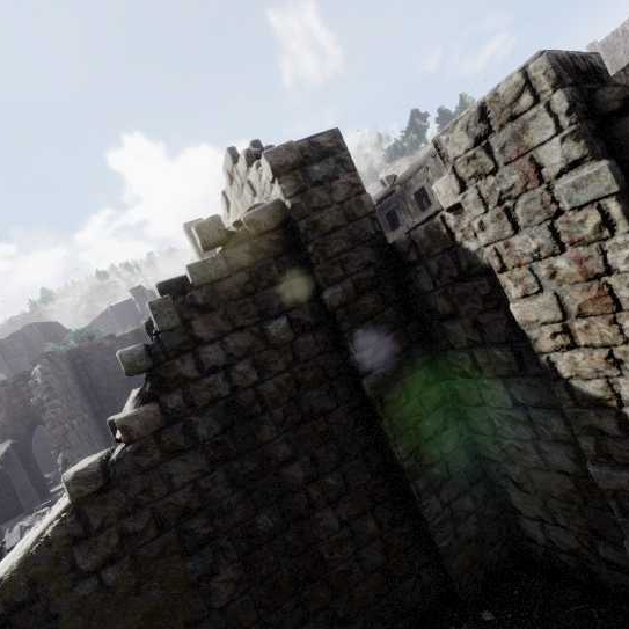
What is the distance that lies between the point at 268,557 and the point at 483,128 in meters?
5.97

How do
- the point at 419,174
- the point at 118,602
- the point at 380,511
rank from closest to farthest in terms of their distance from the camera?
1. the point at 118,602
2. the point at 380,511
3. the point at 419,174

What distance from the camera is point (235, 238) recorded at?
5.57m

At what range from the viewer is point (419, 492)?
560cm

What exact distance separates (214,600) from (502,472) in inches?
177

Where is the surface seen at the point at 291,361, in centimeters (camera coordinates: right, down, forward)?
(-34, 71, 559)

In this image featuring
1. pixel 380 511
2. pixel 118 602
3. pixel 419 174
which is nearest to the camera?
pixel 118 602

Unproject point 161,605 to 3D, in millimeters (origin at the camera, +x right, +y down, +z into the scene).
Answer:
(-1935, 3693, 4801)

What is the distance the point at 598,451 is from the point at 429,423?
7.43 ft

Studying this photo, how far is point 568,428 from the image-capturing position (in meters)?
4.49

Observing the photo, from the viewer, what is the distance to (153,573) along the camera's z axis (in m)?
4.85

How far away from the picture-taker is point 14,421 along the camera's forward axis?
69.3 ft

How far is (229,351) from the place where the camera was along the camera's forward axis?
5390 millimetres

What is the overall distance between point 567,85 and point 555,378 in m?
2.83

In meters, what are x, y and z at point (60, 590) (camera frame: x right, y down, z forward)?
(-3.03, 3.30, 4.58)

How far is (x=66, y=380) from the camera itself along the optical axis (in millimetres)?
19921

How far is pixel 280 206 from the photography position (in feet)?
18.7

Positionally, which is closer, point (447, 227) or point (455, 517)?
point (447, 227)

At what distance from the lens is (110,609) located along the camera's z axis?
184 inches

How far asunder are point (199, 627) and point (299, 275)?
16.1 ft

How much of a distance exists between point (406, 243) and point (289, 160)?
2.14m

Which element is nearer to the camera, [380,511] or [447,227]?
[447,227]

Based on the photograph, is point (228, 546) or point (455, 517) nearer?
point (228, 546)
